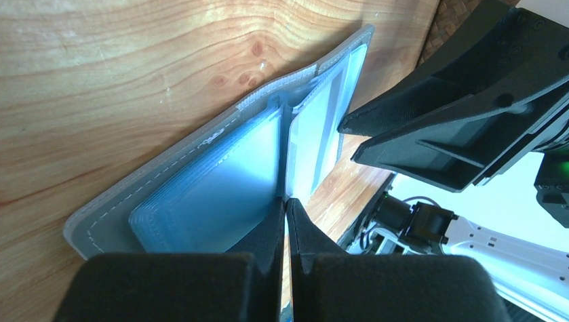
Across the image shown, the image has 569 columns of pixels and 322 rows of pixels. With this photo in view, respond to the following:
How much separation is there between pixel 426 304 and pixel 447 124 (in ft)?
0.500

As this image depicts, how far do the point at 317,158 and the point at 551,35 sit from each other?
0.142 m

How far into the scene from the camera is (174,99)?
0.262 feet

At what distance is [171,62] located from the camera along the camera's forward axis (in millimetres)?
74

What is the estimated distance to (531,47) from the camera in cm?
16.3

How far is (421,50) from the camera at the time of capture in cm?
32.3

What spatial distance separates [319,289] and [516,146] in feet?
0.652

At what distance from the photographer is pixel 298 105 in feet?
0.401

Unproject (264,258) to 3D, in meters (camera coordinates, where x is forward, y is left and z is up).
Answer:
(0.073, 0.005, -0.024)

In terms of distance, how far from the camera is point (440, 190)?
2.644 feet

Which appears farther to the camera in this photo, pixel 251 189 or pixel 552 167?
pixel 552 167

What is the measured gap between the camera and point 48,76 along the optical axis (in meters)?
0.054

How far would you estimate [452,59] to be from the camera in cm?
17.8

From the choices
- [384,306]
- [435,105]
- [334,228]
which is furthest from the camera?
[334,228]

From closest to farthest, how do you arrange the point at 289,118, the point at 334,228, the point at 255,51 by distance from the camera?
1. the point at 255,51
2. the point at 289,118
3. the point at 334,228

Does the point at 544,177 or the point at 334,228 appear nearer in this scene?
the point at 544,177

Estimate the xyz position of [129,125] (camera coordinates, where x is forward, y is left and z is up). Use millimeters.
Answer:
(72, 38, 9)

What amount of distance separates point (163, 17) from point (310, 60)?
7.6 centimetres

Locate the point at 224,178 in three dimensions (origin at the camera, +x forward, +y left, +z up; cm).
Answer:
(10.1, 2.0, -0.6)

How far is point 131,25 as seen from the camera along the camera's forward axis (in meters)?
0.062

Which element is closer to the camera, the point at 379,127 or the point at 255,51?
the point at 255,51

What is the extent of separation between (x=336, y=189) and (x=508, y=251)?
0.345m

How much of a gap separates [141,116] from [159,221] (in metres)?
0.030
